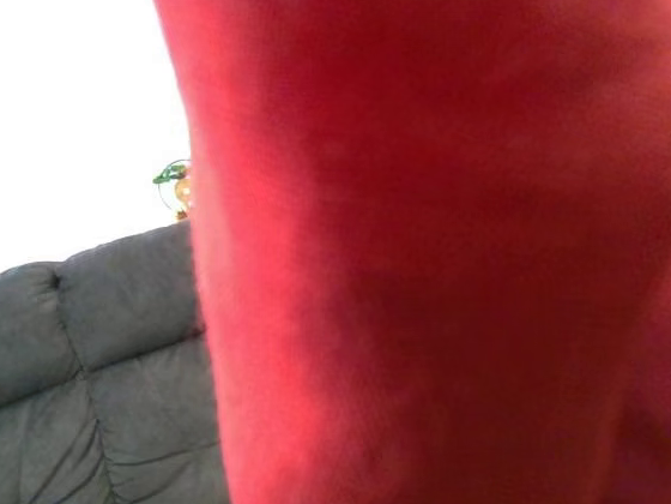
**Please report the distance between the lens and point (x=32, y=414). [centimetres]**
82 cm

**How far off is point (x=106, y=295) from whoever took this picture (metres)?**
0.83 m

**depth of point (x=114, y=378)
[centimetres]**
84 cm

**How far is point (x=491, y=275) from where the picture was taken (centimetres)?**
6 cm

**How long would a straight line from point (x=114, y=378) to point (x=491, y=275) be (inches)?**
36 in

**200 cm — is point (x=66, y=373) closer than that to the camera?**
yes

